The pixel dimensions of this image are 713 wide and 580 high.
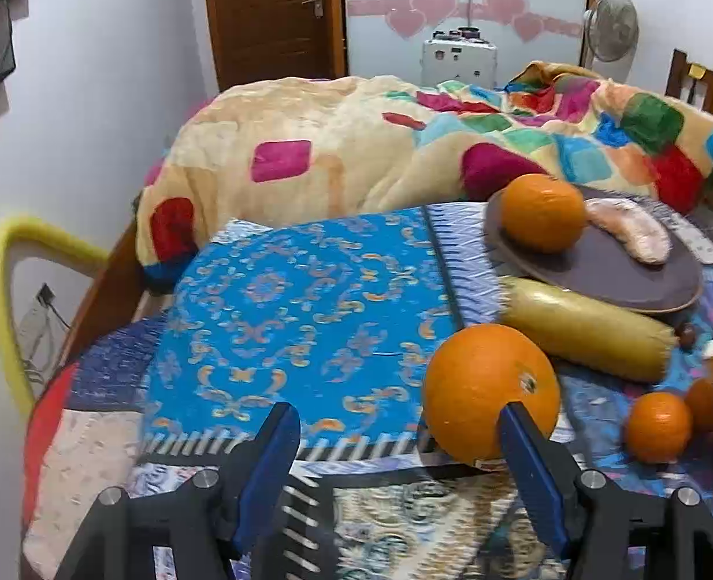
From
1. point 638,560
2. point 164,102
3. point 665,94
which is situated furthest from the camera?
point 164,102

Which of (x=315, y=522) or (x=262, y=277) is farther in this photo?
(x=262, y=277)

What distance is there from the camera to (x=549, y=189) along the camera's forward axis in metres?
0.215

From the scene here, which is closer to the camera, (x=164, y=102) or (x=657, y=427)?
(x=657, y=427)

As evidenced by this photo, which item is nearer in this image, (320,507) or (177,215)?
(320,507)

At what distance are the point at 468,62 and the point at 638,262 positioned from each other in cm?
158.5

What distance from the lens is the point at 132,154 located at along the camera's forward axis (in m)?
1.400

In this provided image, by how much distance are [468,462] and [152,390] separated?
0.200 metres

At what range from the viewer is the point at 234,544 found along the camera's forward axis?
59 millimetres

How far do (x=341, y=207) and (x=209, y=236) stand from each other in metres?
0.231

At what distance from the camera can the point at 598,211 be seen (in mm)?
267

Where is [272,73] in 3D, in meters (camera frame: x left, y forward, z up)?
(0.649, 2.182, 1.567)

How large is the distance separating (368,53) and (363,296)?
1.953 meters

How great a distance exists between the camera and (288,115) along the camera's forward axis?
59.0 centimetres

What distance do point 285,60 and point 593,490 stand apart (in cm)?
273.2

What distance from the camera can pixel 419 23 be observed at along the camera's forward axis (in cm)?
153.4

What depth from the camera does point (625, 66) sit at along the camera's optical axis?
48.18 inches

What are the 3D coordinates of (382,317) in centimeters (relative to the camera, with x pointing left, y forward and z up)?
(-1.6, 21.5, -1.7)

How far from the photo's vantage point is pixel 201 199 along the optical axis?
0.538 meters

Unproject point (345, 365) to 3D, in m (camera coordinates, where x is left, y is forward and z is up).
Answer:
(0.007, 0.192, -0.041)

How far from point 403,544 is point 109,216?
1.627 metres

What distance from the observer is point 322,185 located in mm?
478

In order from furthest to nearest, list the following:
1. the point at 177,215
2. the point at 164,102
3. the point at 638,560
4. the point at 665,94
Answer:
the point at 164,102 → the point at 665,94 → the point at 177,215 → the point at 638,560
